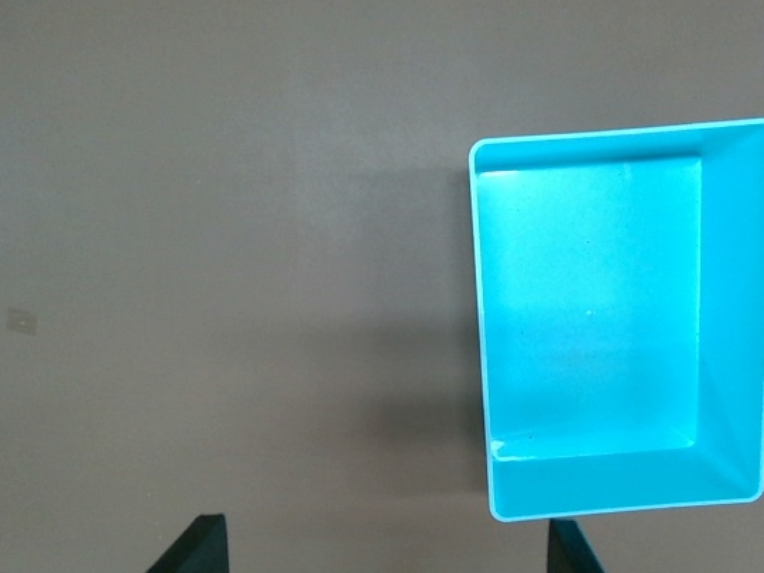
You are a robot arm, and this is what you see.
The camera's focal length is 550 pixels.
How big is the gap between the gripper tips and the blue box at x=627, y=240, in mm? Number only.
447
